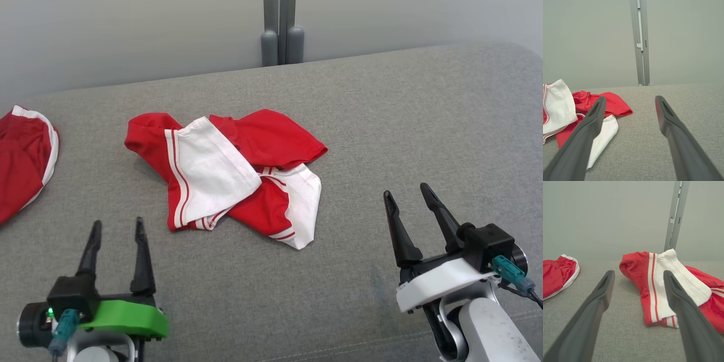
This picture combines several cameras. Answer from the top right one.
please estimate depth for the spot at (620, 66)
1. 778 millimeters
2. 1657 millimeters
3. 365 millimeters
1
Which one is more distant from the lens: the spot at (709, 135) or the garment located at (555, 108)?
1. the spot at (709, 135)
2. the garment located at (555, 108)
2
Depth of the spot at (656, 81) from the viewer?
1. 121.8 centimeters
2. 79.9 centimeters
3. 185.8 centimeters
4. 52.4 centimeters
2
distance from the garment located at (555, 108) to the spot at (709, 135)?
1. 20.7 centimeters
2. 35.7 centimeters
2
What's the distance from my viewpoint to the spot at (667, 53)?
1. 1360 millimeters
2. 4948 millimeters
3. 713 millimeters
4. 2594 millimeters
3
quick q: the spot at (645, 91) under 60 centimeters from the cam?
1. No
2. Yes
2
